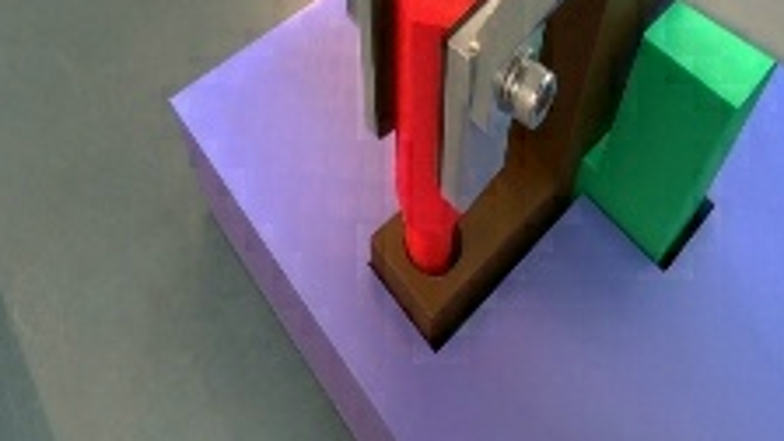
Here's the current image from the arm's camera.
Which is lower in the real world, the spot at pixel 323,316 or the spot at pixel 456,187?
the spot at pixel 323,316
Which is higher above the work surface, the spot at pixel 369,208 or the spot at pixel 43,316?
the spot at pixel 369,208
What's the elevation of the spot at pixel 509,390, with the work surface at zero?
roughly 5.5 centimetres
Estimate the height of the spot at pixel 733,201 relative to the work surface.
roughly 5.4 centimetres
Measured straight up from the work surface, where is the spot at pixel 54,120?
roughly 0.0 centimetres
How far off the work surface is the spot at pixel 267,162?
roughly 5.4 centimetres
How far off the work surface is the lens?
roughly 21.1 centimetres
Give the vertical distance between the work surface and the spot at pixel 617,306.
roughly 5.5 centimetres
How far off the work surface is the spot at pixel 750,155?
roughly 5.4 centimetres
